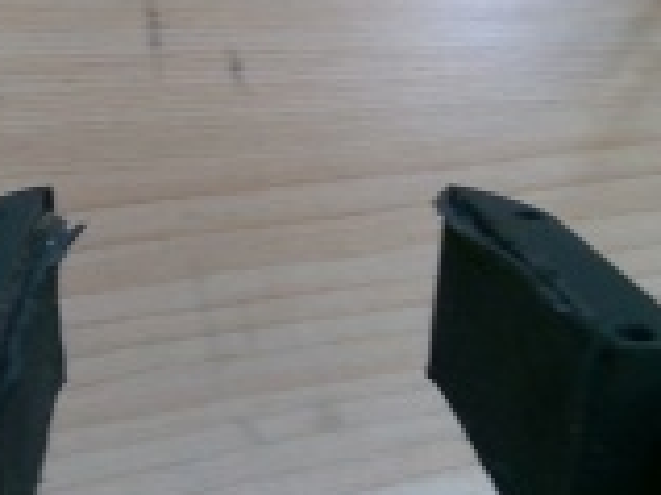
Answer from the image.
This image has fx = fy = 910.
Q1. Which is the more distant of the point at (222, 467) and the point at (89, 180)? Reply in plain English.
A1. Given the point at (222, 467) and the point at (89, 180), the farther one from the lens is the point at (89, 180).

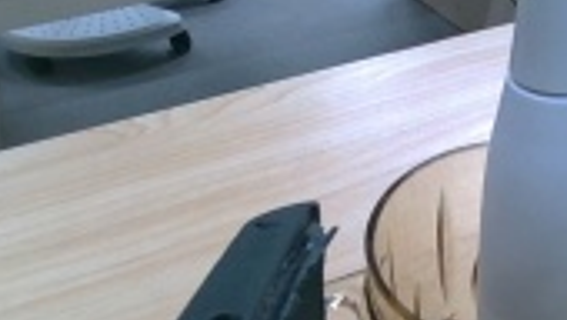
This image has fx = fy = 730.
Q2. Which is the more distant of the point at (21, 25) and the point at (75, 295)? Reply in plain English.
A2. Given the point at (21, 25) and the point at (75, 295), the farther one from the lens is the point at (21, 25).

